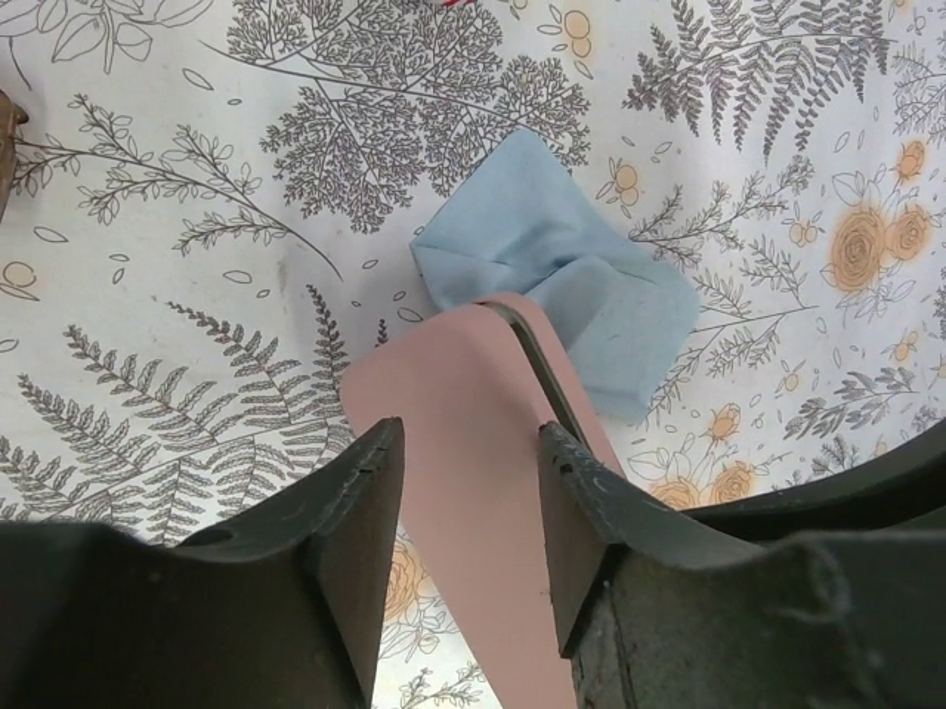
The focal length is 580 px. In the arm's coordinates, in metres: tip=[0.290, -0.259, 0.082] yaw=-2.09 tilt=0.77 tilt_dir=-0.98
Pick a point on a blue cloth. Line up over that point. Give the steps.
Blue cloth: pixel (518, 229)
Spot straight below the gripper: (456, 425)
Error right in the picture ~ 0.048 m
Error up in the picture ~ 0.054 m
Picture right, in the arm's axes = (cos(yaw), sin(yaw)) = (cos(-2.09), sin(-2.09)) = (-0.496, -0.868)
Picture up, in the arm's axes = (-sin(yaw), cos(yaw)) = (0.868, -0.496)
Move = error right * picture right + error up * picture up = 0.048 * (-0.496, -0.868) + 0.054 * (0.868, -0.496) = (0.023, -0.068) m
Target = tip + move = (0.290, -0.259) + (0.023, -0.068) = (0.313, -0.327) m
Length of the move = sqrt(0.023**2 + (-0.068)**2) = 0.072 m
Already lined up (within 0.02 m)? 0.072 >= 0.02, so no
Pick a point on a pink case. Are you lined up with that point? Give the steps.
Pink case: pixel (461, 384)
Spot straight below the gripper: (456, 425)
Error right in the picture ~ 0.002 m
Error up in the picture ~ 0.011 m
Picture right, in the arm's axes = (cos(yaw), sin(yaw)) = (cos(-2.09), sin(-2.09)) = (-0.496, -0.868)
Picture up, in the arm's axes = (-sin(yaw), cos(yaw)) = (0.868, -0.496)
Move = error right * picture right + error up * picture up = 0.002 * (-0.496, -0.868) + 0.011 * (0.868, -0.496) = (0.009, -0.007) m
Target = tip + move = (0.290, -0.259) + (0.009, -0.007) = (0.299, -0.266) m
Length of the move = sqrt(0.009**2 + (-0.007)**2) = 0.011 m
Lined up (within 0.02 m)? 0.011 < 0.02, so yes
